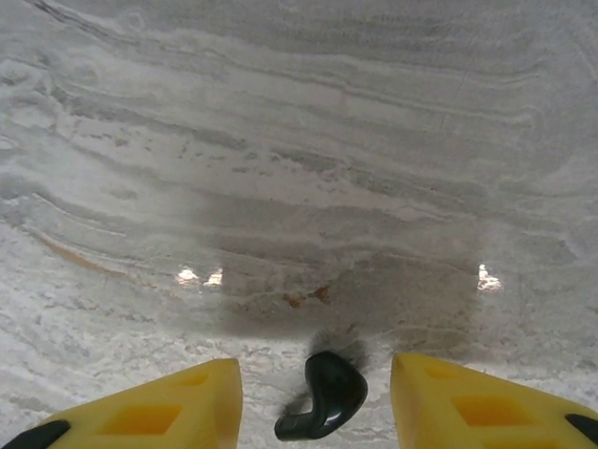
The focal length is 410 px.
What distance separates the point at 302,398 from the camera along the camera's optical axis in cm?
11.1

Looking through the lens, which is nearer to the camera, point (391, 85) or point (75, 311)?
point (391, 85)

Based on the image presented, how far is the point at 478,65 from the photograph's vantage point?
77mm

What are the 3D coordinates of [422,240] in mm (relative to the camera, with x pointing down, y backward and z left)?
(4, -91, -28)

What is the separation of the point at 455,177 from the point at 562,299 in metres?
0.038

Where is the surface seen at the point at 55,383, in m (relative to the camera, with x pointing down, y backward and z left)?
(0.047, -0.122, 0.072)

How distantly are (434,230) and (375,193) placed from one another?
0.051 ft

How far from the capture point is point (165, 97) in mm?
88

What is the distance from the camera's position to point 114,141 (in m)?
0.093

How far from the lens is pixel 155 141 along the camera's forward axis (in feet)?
0.301

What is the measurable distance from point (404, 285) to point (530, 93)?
1.89 inches

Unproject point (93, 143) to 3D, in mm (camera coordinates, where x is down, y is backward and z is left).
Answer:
(-19, -94, 47)

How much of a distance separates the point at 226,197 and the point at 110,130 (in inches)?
1.17

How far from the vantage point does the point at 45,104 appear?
0.093m

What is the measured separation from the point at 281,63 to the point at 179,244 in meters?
0.049

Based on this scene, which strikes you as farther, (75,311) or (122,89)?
(75,311)

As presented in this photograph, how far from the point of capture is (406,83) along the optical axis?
0.080 metres

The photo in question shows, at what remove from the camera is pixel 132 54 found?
3.38 inches

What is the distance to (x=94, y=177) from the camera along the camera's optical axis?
97mm

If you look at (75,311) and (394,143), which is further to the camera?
(75,311)

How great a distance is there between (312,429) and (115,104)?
0.289ft
